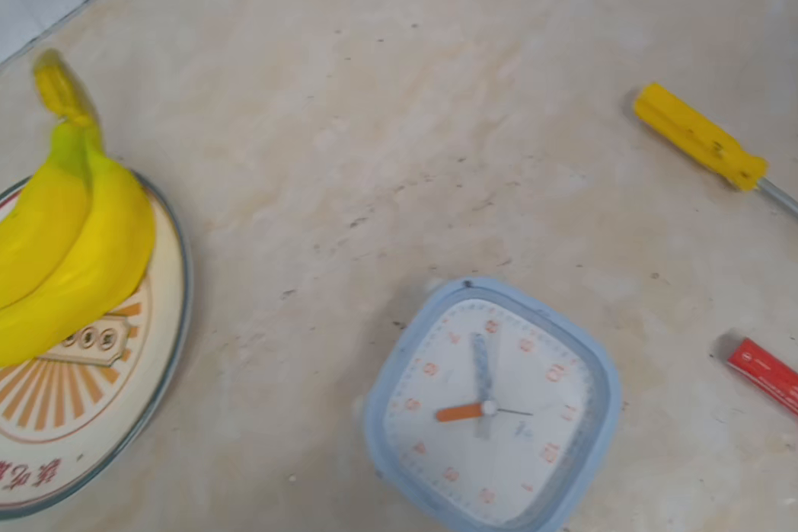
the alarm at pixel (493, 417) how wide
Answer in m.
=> About 0.092 m
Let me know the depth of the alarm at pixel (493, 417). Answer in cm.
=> About 20.9 cm
